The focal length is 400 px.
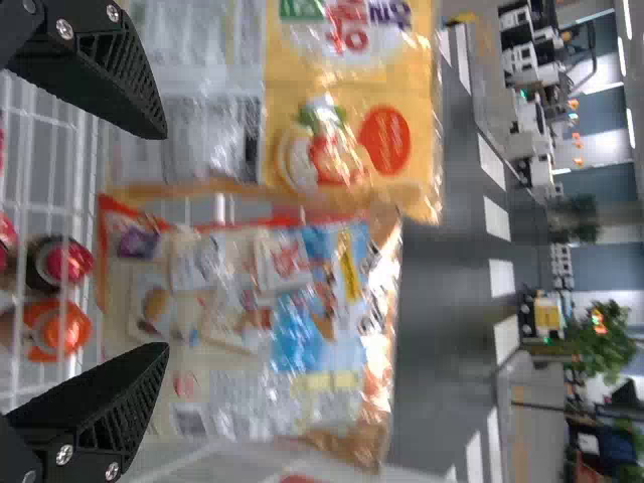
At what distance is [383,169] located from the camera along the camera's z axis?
0.261 m

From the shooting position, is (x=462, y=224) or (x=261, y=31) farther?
(x=462, y=224)

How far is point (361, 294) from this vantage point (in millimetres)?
228

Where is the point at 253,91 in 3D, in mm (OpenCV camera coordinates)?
(-47, -95, 254)

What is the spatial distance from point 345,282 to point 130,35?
0.152 meters

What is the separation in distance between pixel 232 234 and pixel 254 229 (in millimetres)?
12

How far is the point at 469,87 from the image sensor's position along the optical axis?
5344 millimetres

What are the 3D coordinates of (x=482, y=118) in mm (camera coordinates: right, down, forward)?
(2235, -1739, 5658)

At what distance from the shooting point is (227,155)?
0.258 m

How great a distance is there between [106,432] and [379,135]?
21.4 cm

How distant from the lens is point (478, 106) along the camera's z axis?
18.229 ft

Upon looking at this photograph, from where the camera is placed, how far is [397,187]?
10.47 inches

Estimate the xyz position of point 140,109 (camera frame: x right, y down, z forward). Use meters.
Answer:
(-0.065, -0.045, 0.137)

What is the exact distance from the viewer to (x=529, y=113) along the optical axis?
22.474 ft

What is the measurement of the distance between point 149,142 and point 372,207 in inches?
5.91

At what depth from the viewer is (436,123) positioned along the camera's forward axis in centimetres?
27.6

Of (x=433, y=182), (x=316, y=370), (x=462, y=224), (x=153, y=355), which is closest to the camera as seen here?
(x=153, y=355)

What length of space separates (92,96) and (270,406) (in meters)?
0.173

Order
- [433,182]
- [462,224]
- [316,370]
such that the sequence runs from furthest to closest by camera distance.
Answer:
[462,224] > [433,182] > [316,370]

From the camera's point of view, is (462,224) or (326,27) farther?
(462,224)

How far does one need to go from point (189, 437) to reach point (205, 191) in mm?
148

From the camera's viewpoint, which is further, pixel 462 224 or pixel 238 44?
pixel 462 224

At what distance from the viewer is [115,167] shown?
0.859ft
